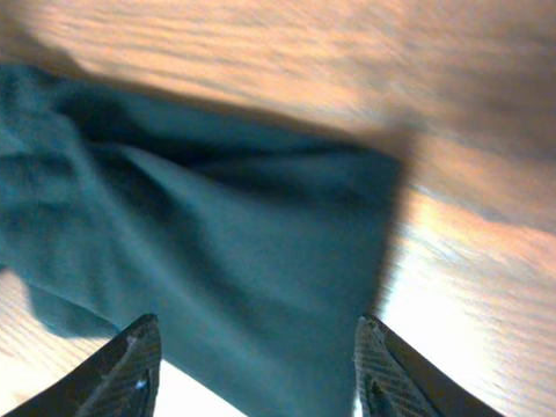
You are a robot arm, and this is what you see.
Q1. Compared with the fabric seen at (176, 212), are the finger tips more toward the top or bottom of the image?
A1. Bottom

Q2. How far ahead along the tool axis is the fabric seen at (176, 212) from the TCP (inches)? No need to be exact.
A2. About 4 inches

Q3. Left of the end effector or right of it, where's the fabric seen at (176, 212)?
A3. Left

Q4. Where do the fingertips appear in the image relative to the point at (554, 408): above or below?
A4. Above

